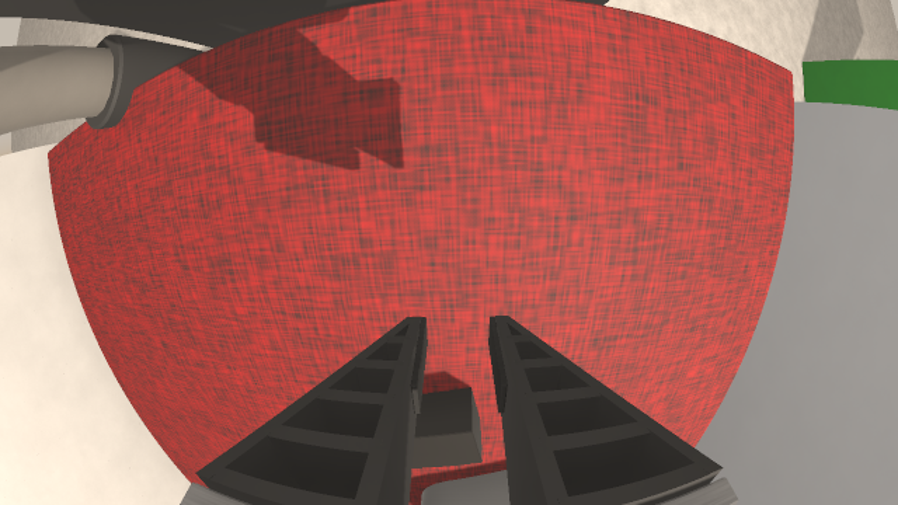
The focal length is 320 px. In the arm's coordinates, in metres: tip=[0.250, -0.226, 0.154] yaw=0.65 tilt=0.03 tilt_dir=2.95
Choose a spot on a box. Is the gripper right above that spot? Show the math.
Box: at (448, 429)
Spot straight below the gripper: (459, 233)
Offset right in the image ~ -0.008 m
Offset up in the image ~ -0.126 m
Image right, in the arm's axes = (cos(yaw), sin(yaw)) = (cos(0.65), sin(0.65)) = (0.796, 0.605)
Image up, in the arm's axes = (-sin(yaw), cos(yaw)) = (-0.605, 0.796)
Move = offset right * image right + offset up * image up = -0.008 * (0.796, 0.605) + (-0.126) * (-0.605, 0.796) = (0.070, -0.105) m
Goal = tip + move = (0.250, -0.226) + (0.070, -0.105) = (0.320, -0.331) m
Distance to move = sqrt(0.070**2 + (-0.105)**2) = 0.126 m
Lined up (within 0.02 m)? 0.126 >= 0.02, so no
